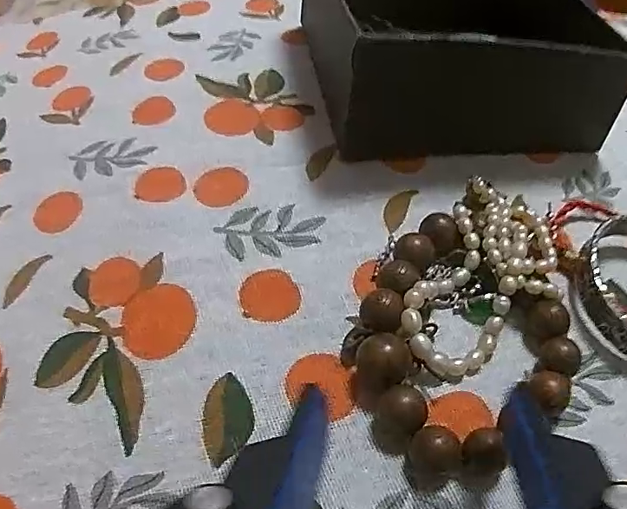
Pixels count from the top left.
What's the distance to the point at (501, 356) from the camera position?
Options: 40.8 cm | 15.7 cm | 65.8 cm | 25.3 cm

15.7 cm

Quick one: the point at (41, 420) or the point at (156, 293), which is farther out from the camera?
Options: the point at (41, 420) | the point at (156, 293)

the point at (156, 293)

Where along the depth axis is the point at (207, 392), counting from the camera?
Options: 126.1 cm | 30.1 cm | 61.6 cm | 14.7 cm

14.7 cm

